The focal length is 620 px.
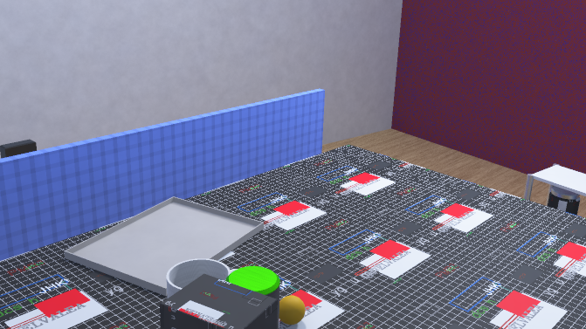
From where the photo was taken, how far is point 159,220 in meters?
1.168

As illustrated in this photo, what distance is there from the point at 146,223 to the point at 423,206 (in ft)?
1.801

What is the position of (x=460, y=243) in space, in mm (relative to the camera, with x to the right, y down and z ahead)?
(304, 144, 1119)

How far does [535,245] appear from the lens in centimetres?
112.0

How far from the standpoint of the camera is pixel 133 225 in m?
1.145

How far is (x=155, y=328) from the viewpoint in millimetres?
861

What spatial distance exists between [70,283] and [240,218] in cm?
32.7

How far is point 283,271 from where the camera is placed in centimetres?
101.1

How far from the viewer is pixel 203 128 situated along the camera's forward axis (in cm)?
138.9

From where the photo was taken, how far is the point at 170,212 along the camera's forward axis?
120.1cm

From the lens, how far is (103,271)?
994 millimetres

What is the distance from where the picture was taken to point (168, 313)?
635 mm

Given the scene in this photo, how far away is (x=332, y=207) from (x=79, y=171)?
49.2 centimetres

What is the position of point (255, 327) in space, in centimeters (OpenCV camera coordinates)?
(-3.7, 16.1, 62.0)

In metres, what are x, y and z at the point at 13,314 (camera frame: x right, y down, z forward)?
(-0.386, 0.208, 0.885)
